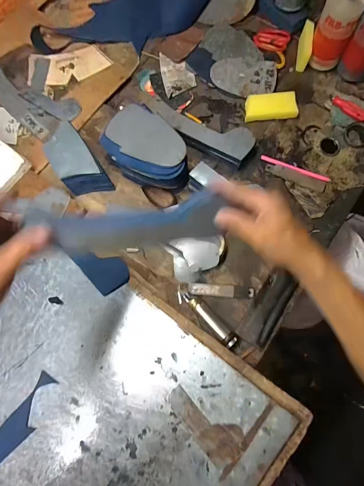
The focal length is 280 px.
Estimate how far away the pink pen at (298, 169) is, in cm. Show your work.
Edges: (260, 157), (329, 181)
True size across the view ≈ 15.7 cm
Apparent size = √((329 − 260)² + (181 − 157)²) = 73 px
Depth = focal length × true size ÷ apparent size = 280 × 15.7 ÷ 73 = 60.2 cm
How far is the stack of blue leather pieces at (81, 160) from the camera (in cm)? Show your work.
Edges: (61, 122), (109, 191)
True size across the view ≈ 16.3 cm
Apparent size = √((109 − 61)² + (191 − 122)²) = 84 px
Depth = focal length × true size ÷ apparent size = 280 × 16.3 ÷ 84 = 54.3 cm
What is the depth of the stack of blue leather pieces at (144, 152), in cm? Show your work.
Edges: (110, 119), (184, 187)
True size across the view ≈ 19.3 cm
Apparent size = √((184 − 110)² + (187 − 119)²) = 100 px
Depth = focal length × true size ÷ apparent size = 280 × 19.3 ÷ 100 = 54.0 cm
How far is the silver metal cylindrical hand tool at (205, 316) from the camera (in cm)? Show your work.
Edges: (177, 288), (237, 346)
True size across the view ≈ 14.8 cm
Apparent size = √((237 − 177)² + (346 − 288)²) = 83 px
Depth = focal length × true size ÷ apparent size = 280 × 14.8 ÷ 83 = 49.9 cm
